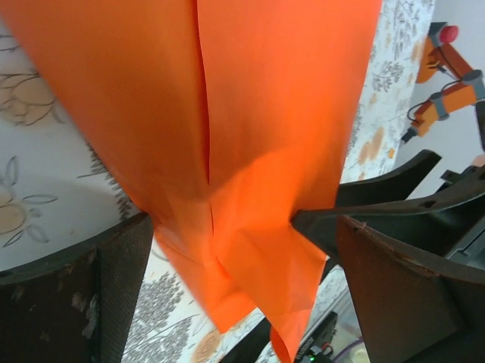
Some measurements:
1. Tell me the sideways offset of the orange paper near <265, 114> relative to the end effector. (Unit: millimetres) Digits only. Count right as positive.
12
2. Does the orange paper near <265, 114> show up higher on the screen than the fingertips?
yes
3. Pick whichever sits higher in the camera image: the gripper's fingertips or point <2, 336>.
the gripper's fingertips
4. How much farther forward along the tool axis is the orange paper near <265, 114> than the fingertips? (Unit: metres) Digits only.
0.049
